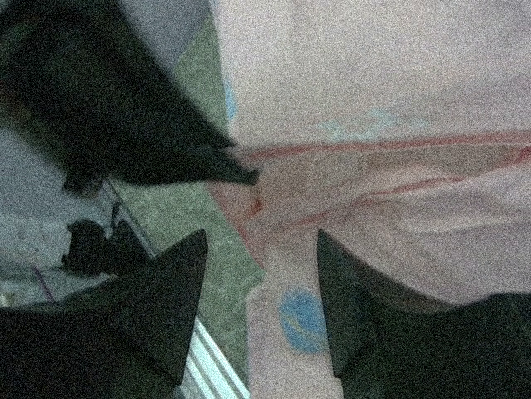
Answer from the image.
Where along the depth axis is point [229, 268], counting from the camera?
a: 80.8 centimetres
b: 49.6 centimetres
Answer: b
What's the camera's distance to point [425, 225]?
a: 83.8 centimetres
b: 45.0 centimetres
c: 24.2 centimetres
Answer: c
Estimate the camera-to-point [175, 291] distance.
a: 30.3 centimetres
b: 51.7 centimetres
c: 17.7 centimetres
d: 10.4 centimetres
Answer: d
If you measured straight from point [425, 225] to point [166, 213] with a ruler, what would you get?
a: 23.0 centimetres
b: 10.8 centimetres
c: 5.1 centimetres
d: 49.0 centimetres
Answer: d
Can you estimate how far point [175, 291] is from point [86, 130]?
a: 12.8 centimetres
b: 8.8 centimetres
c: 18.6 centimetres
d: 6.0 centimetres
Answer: b
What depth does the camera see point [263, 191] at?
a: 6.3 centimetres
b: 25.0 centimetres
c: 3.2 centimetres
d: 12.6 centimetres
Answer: b
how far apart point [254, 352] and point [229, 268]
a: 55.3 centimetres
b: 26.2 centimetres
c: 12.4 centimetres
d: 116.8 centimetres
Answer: c
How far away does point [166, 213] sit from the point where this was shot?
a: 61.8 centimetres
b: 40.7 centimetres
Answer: a
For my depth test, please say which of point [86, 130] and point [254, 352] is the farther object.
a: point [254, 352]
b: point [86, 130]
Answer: a
